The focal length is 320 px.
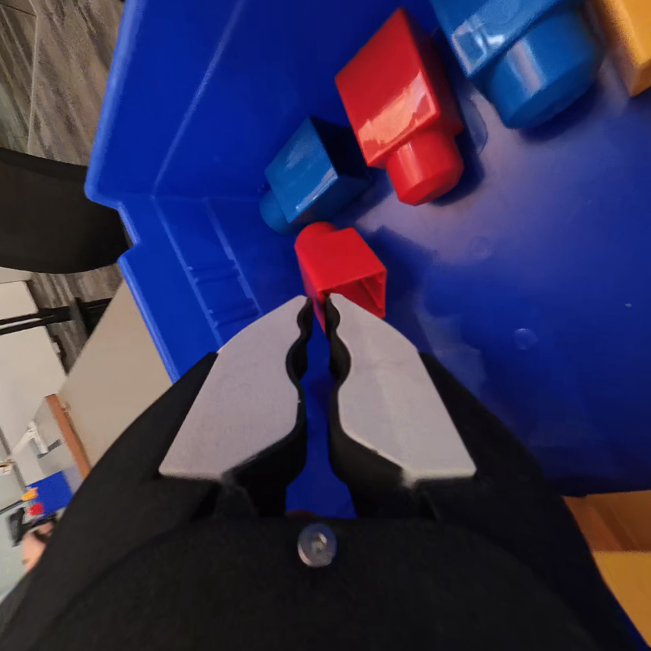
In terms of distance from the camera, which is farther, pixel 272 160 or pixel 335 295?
pixel 272 160

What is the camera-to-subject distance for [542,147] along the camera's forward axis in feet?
0.390

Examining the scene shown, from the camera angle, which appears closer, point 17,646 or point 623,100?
point 17,646

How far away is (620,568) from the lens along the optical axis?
11.3 centimetres

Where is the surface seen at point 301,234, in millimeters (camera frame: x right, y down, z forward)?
(-12, -44, 152)

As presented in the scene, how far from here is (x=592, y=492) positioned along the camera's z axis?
0.140 meters

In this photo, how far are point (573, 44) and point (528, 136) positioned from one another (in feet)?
0.109

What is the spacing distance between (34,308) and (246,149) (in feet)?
16.771

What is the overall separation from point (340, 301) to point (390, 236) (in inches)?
2.59

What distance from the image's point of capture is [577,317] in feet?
0.416

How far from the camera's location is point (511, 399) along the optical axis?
5.92 inches

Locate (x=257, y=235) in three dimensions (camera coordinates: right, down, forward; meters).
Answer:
(-0.040, -0.053, 0.182)

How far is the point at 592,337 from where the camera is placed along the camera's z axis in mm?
126

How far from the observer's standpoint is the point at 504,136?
0.125 metres

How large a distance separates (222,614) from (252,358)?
0.189 feet

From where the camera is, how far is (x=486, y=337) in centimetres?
14.9

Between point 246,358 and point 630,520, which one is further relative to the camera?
point 630,520
